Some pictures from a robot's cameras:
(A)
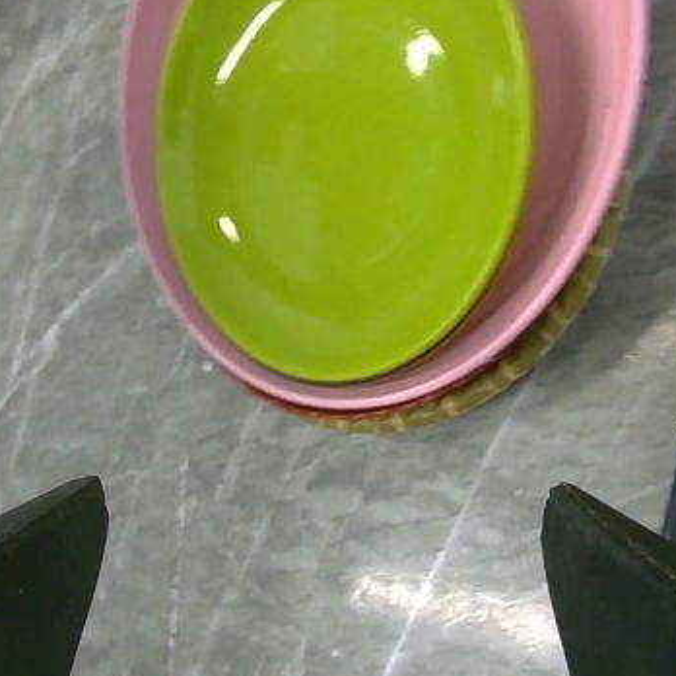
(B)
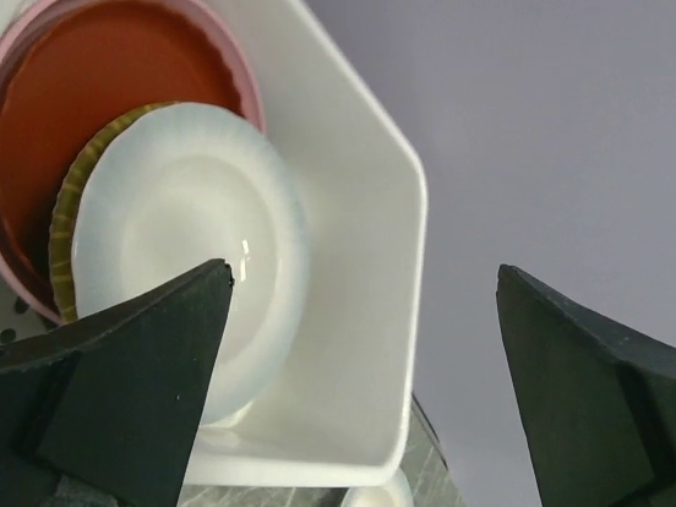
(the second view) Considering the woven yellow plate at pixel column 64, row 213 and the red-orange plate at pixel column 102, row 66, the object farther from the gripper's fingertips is the red-orange plate.
